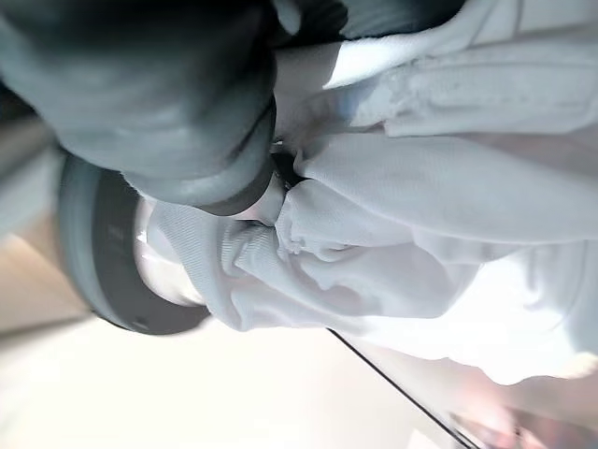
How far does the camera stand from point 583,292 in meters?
0.121

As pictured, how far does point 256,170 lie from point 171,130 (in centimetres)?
2.7

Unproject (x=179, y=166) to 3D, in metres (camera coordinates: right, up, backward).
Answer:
(-0.028, 0.020, -0.080)

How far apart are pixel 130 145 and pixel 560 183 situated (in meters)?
0.128

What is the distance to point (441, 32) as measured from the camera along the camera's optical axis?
0.297 ft

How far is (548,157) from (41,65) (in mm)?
142

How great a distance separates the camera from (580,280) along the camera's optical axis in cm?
11.9

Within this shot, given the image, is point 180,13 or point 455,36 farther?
point 455,36

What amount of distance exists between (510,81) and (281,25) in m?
0.076

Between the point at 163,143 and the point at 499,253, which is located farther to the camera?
the point at 499,253

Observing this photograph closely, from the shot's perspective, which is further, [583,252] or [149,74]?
[583,252]

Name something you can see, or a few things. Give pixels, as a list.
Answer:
- cloth (420, 187)

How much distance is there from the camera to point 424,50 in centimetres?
9.3

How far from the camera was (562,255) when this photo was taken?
117 mm

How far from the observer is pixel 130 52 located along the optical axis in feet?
0.169

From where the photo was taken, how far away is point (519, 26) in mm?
93

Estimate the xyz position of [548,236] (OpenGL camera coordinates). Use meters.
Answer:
(0.089, 0.001, -0.100)

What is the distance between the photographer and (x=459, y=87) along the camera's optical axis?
0.096 meters
